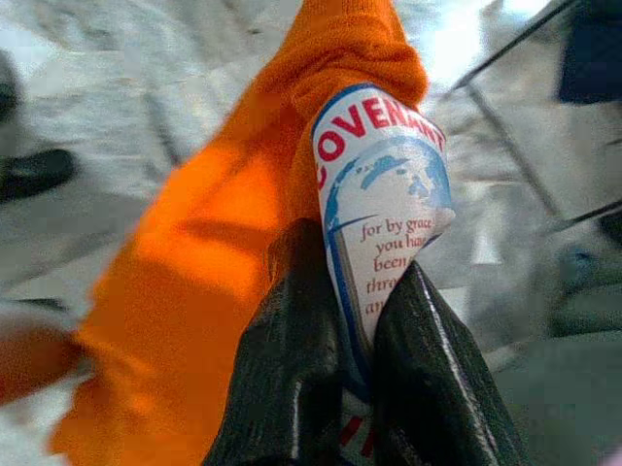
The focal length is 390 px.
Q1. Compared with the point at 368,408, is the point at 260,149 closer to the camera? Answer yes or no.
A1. No.

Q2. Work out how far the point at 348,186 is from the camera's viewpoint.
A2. ~6.9 cm.

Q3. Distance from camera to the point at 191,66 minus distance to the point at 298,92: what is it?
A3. ~78.3 cm.

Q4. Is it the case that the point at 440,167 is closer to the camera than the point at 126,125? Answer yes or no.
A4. Yes.

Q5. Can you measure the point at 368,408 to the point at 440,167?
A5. ~4.4 cm.

